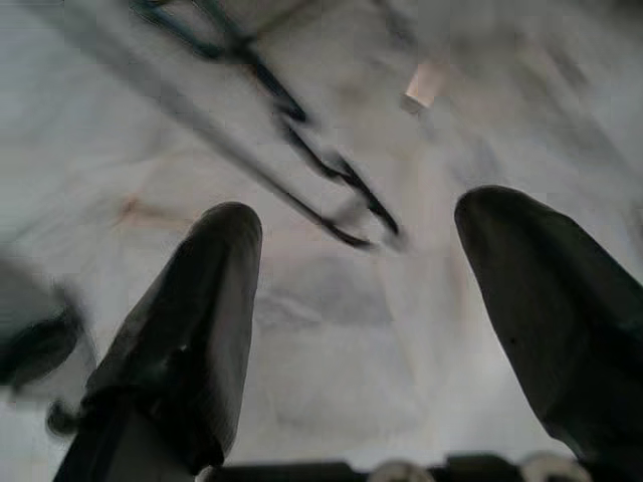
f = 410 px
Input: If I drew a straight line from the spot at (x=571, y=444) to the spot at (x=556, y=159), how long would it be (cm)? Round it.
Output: ~102cm
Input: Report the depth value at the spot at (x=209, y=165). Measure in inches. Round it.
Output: ~36in
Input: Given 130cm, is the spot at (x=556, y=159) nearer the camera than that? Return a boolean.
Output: true
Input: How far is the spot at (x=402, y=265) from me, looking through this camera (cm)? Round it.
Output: ~81cm
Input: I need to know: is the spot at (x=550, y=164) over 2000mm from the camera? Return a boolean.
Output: false
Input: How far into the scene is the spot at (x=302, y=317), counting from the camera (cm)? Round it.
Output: ~75cm
